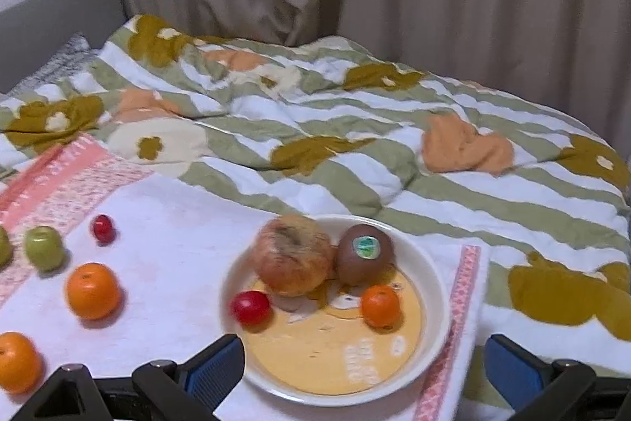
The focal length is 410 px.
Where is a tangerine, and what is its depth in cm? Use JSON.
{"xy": [92, 287], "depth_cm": 32.0}
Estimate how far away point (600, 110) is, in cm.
119.7
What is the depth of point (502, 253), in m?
0.62
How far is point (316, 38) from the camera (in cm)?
138.3
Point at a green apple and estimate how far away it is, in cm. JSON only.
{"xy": [43, 245], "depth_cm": 35.2}
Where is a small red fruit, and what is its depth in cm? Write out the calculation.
Pixel: (251, 307)
Endpoints: (246, 291), (254, 325)
Size in the image = sqrt((254 - 246)^2 + (325 - 291)^2) = 35 px
True size ≈ 2.9 cm
Distance = focal length * true size / size in the image = 410 * 2.9 / 35 = 34.0 cm
